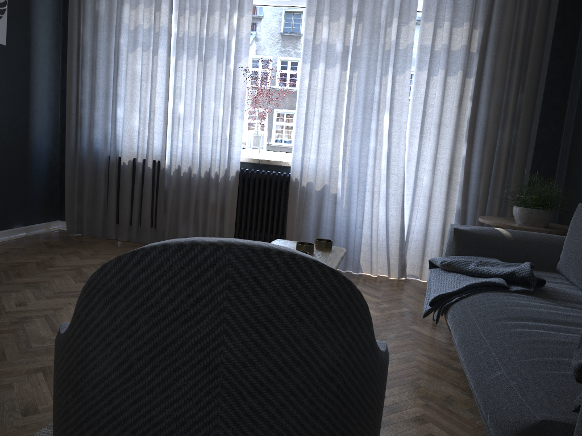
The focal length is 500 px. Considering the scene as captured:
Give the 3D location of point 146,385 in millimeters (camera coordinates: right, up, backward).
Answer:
(-200, -222, -701)

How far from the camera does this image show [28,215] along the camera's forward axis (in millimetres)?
4380

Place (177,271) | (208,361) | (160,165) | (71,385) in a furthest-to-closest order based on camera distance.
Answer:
1. (160,165)
2. (71,385)
3. (208,361)
4. (177,271)

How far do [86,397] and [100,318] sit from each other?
0.15 m

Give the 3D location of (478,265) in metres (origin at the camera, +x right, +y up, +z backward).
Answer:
(0.89, -0.19, -2.40)

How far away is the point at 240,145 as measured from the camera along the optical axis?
13.8 feet

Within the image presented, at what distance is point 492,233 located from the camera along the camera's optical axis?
2796 mm

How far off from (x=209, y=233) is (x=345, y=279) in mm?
3659

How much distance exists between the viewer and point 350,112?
3925mm

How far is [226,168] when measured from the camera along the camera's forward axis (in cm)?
424

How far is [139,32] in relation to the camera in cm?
425

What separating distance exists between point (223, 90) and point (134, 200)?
1233 millimetres

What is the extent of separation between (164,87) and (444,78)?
227 centimetres

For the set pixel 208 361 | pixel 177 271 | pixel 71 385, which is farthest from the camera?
pixel 71 385

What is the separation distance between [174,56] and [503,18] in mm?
2567

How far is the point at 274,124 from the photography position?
449cm

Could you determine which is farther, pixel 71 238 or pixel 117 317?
pixel 71 238

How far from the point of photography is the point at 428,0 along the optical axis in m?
3.76

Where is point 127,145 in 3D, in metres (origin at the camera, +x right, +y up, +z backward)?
(-1.41, 0.70, -4.35)

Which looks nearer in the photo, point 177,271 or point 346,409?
point 177,271

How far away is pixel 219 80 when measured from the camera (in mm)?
4091

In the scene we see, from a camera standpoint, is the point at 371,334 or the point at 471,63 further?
the point at 471,63

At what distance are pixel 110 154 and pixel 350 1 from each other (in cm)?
236
